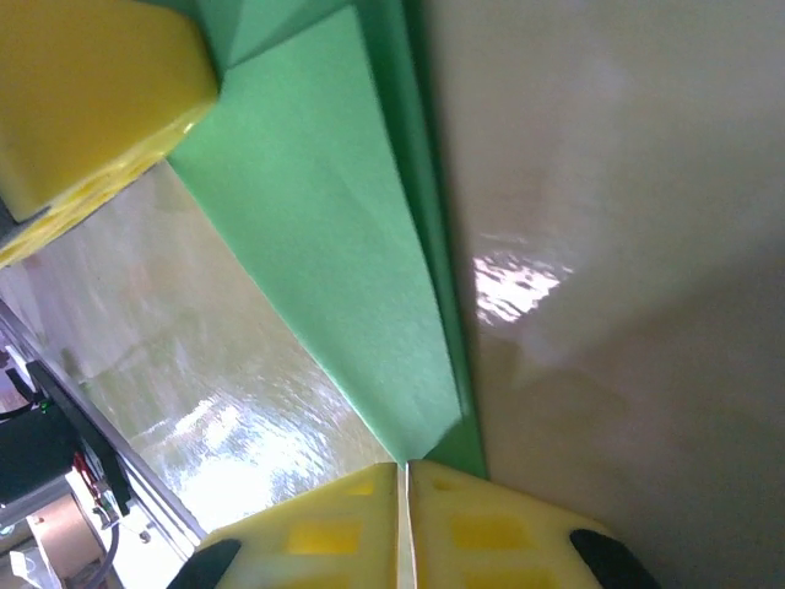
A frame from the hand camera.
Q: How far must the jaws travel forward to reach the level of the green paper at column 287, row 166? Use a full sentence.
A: The gripper's remaining advance to be level with the green paper at column 287, row 166 is 1.8 cm.
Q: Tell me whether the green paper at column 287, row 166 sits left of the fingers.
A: Yes
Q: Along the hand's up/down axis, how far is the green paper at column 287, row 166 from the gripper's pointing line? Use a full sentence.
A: The gripper's vertical error to the green paper at column 287, row 166, expressed in its own frame, is 5.7 cm up.
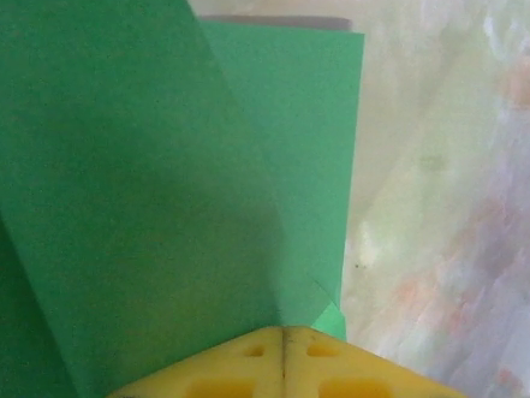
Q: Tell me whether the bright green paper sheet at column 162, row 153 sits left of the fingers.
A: Yes
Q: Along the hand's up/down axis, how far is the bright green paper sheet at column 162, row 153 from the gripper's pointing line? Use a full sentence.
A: The gripper's vertical error to the bright green paper sheet at column 162, row 153, expressed in its own frame, is 4.3 cm up.
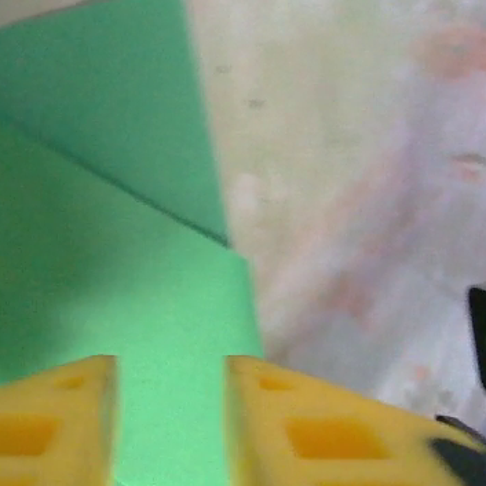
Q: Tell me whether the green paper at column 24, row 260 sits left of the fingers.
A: Yes
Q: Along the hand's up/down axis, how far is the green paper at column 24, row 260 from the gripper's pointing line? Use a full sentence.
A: The gripper's vertical error to the green paper at column 24, row 260, expressed in its own frame, is 1.3 cm up.
